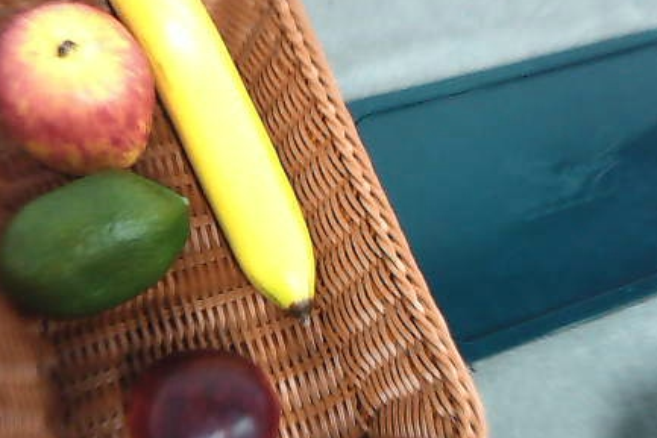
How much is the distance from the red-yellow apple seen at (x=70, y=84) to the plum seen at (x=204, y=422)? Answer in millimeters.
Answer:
About 150 mm.
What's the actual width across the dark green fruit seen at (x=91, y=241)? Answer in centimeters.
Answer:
Somewhere near 5.5 cm.
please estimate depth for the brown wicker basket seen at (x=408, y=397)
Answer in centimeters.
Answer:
Looks like 30.9 cm.
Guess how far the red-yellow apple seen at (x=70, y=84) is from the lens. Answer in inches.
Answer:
Roughly 11.2 in.
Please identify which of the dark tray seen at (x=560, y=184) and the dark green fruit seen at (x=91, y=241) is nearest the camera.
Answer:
I'd say the dark green fruit.
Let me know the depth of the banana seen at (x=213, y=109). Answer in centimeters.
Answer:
Around 31.8 cm.
